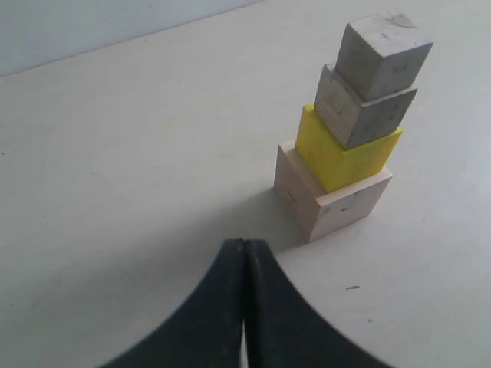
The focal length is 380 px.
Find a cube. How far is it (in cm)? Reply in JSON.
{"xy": [384, 50], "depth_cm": 23.3}
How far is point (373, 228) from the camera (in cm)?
41.3
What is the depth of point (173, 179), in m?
0.45
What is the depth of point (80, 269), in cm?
38.8
